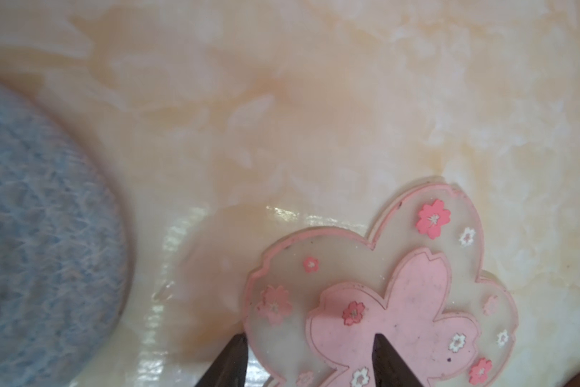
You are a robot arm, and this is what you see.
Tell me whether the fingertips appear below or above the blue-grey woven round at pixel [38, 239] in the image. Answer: below
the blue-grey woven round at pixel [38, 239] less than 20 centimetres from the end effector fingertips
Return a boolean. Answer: true
